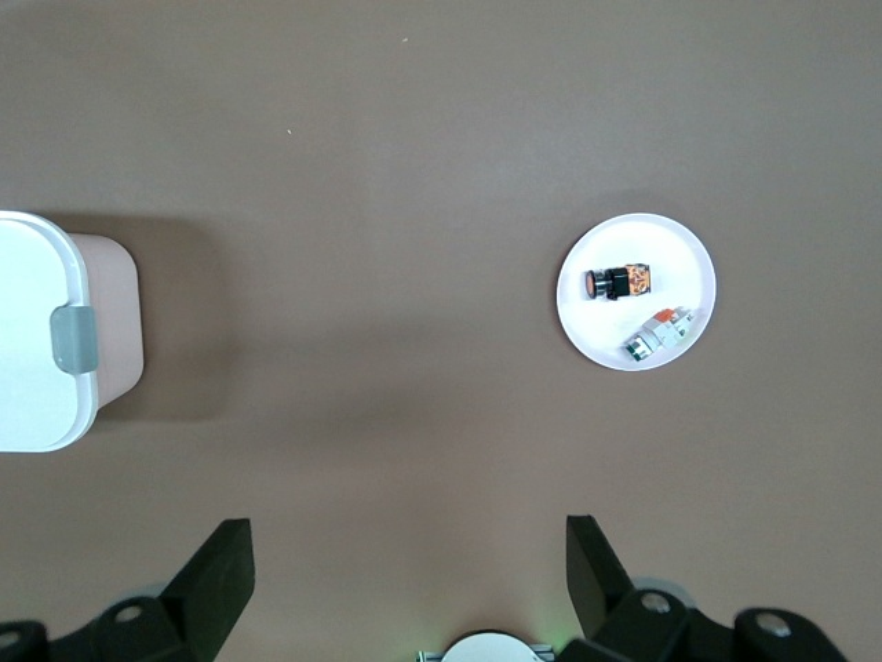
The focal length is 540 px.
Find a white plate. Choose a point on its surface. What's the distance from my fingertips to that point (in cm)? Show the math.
Where the fingertips would meet: pixel (408, 527), depth ~ 16.4 cm
White plate: pixel (598, 324), depth ~ 64.0 cm
Forward = object depth - fingertip depth = 64.0 - 16.4 = 47.6 cm
Right of the fingertips ~ 19.6 cm
Down from the fingertips ~ -7.0 cm
Total distance = sqrt(forward**2 + right**2 + down**2) = sqrt(47.6**2 + 19.6**2 + (-7.0)**2) = 52.0 cm
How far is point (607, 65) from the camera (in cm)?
59.4
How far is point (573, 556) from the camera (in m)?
0.14
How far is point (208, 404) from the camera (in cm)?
68.0
